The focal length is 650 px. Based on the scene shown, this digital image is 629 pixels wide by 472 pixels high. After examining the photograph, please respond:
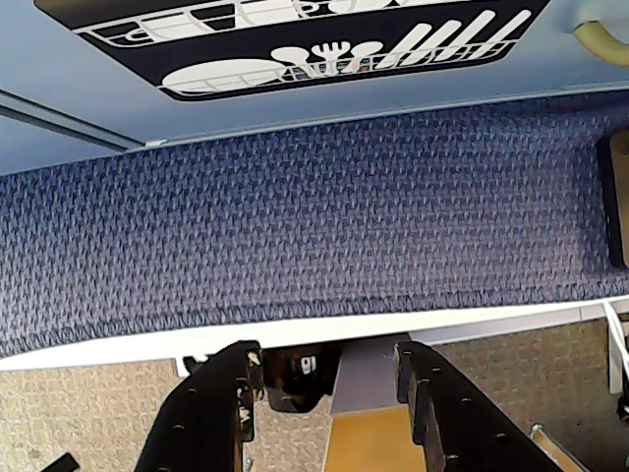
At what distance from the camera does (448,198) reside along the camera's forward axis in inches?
10.57

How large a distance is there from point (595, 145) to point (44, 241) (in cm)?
23.9

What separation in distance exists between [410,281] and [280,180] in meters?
0.069

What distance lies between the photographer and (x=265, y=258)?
0.273 metres

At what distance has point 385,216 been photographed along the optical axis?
0.270 metres

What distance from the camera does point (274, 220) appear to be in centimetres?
27.2

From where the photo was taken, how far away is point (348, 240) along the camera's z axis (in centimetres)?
27.2

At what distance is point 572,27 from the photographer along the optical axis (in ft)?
0.617

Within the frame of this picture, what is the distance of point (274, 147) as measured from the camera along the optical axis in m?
0.270

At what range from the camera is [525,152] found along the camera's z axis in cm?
26.5

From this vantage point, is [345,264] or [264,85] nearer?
[264,85]

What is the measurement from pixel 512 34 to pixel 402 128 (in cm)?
8.3

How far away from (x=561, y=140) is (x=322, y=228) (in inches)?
4.18

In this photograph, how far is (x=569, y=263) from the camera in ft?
0.882

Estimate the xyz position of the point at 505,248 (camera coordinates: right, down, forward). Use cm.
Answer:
(7.1, 0.7, 26.9)

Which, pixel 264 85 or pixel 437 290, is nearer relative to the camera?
pixel 264 85

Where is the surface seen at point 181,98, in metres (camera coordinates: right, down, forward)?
(-0.053, -0.046, 0.219)

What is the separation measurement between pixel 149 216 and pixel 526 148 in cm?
16.1

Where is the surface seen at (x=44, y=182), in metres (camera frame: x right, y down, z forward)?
(-0.126, -0.022, 0.270)

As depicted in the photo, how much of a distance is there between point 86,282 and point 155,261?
0.109ft
